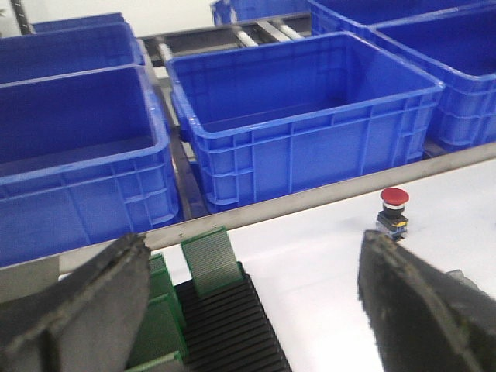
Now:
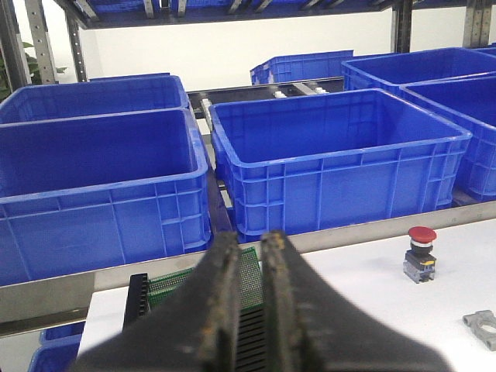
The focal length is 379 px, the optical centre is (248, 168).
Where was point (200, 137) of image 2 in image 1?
[158, 99]
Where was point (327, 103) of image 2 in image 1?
[294, 51]
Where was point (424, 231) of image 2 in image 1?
[396, 193]
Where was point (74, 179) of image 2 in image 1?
[23, 150]
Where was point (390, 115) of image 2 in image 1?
[361, 62]
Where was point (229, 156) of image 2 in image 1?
[192, 124]
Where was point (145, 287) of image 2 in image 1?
hidden
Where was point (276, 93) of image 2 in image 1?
[239, 34]
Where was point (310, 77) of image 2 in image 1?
[275, 12]
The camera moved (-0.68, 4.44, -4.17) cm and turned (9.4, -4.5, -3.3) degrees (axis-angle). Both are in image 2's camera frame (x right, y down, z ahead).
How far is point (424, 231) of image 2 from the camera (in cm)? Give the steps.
Same point in image 1: (396, 193)
Lens distortion: small
With the camera's turn undone = (396, 193) rotated by (-9.4, 4.5, 3.3) degrees = (432, 269)
Parallax in y = 269 - 231 = 38 px
Pixels from centre = 269 - 168 = 101 px
Depth = (focal length * move down - pixels from centre * move ahead) / parallax = (379 * 4.44 - 101 * (-4.17)) / 38 = (1682.76 - (-421.17)) / 38 = 2103.93 / 38 = 55.4 cm
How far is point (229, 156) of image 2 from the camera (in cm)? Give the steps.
Same point in image 1: (192, 124)
Lens distortion: small
With the camera's turn undone = (192, 124) rotated by (-9.4, 4.5, 3.3) degrees = (223, 184)
Parallax in y = 184 - 156 = 28 px
Pixels from centre = 184 - 168 = 16 px
Depth = (focal length * move down - pixels from centre * move ahead) / parallax = (379 * 4.44 - 16 * (-4.17)) / 28 = (1682.76 - (-66.72)) / 28 = 1749.48 / 28 = 62.5 cm
